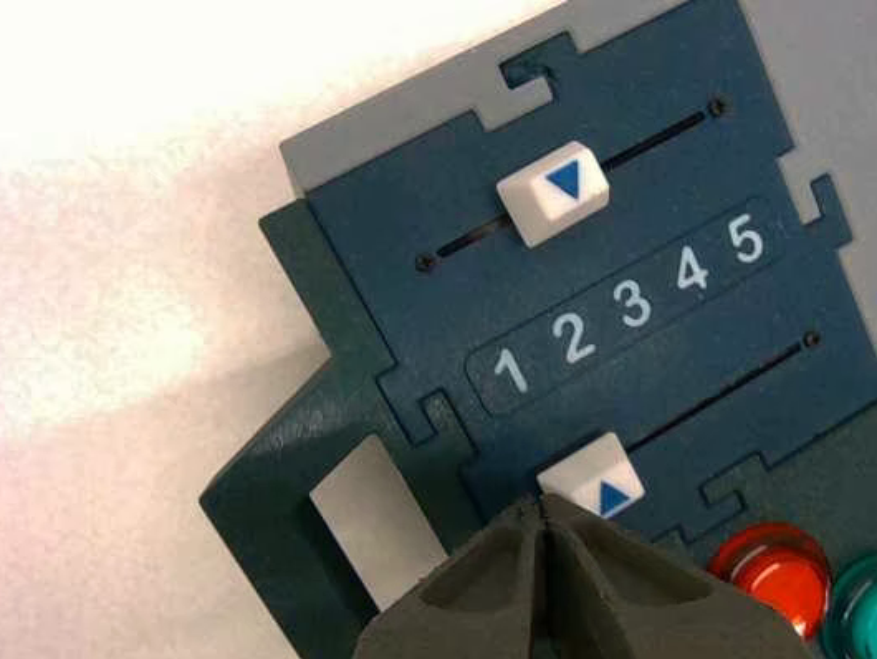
Find any twin white knob. Give the pixel, then the depth in millimeters.
Answer: x=553, y=192, 132 millimeters
Give a pixel on the bottom slider, and its distance along the optical axis in millimeters.
Answer: x=594, y=476, 151 millimeters
